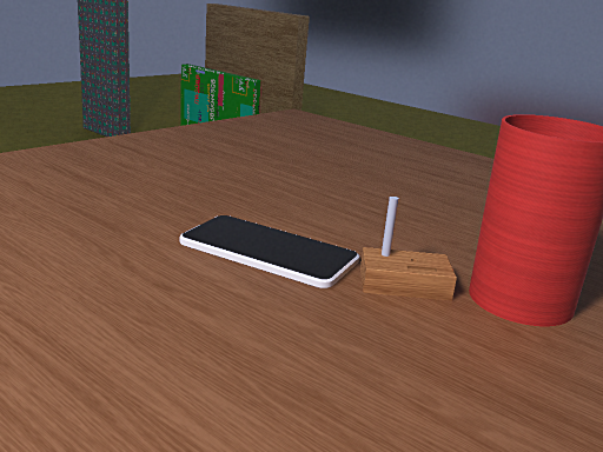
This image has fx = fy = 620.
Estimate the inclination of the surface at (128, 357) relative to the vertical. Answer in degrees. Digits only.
90
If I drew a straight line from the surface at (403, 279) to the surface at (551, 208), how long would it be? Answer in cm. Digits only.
12.4
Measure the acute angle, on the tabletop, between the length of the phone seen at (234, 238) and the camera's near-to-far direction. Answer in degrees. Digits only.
64
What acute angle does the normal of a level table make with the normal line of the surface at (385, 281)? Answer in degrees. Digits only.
90
